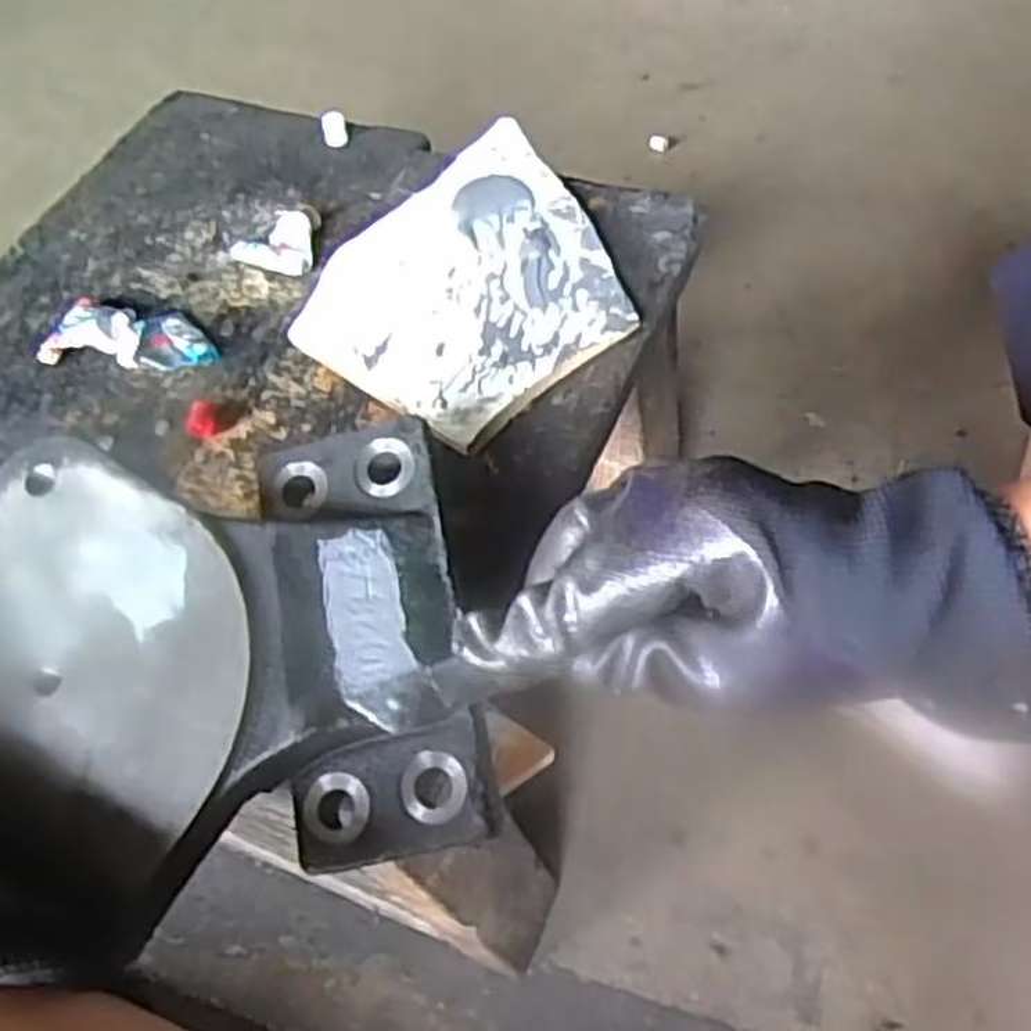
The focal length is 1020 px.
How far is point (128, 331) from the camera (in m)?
0.476
